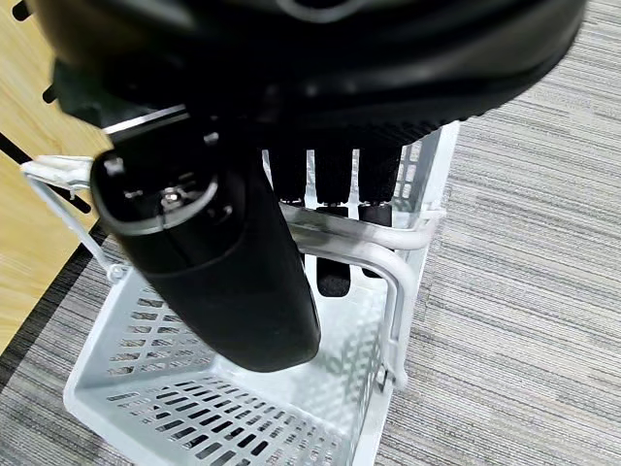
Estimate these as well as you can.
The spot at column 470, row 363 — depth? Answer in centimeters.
Approx. 49.7 cm.

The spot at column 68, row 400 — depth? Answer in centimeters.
Approx. 24.0 cm.

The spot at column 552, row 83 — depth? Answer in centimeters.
Approx. 77.6 cm.

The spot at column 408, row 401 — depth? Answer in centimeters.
Approx. 47.6 cm.

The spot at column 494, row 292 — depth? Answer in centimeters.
Approx. 54.7 cm.

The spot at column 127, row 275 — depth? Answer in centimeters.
Approx. 27.2 cm.

